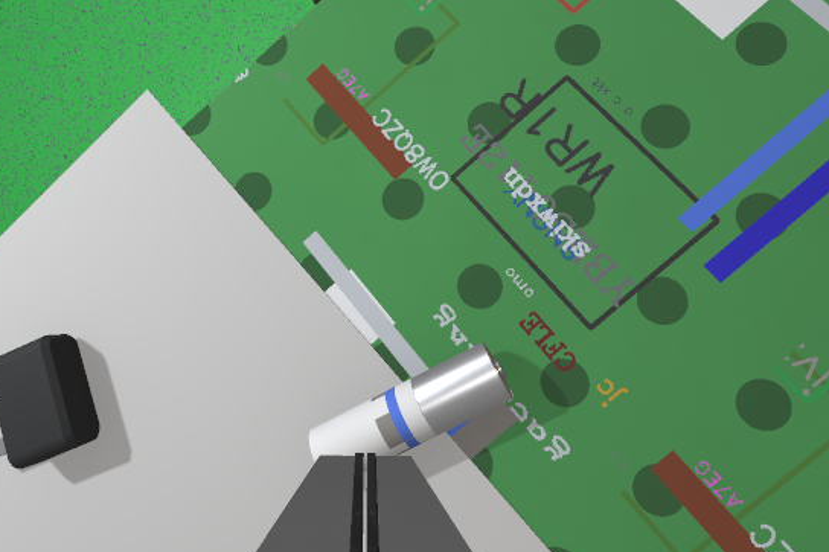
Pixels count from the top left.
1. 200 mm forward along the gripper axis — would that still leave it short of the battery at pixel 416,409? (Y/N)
N
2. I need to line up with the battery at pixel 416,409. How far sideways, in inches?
0.7 in right
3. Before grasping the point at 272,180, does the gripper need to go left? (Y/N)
Y
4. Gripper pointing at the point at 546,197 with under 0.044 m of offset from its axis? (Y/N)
N
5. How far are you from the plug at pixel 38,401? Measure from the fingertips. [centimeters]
Around 17.3 cm
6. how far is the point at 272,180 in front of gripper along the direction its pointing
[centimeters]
Around 13.4 cm
